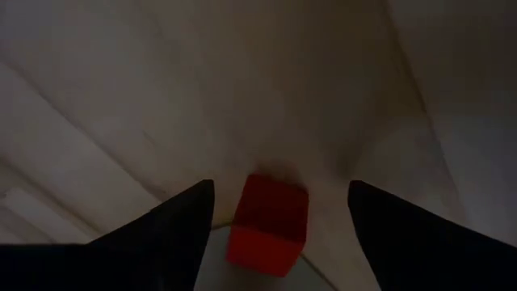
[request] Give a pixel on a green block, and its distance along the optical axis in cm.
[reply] I can't spot any green block.
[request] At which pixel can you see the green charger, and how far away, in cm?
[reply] I can't answer that: there isn't a green charger in the photo.
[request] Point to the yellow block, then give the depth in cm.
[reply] I don't see a yellow block.
[request] Where in the image can you see a small red block?
[reply] <269, 222>
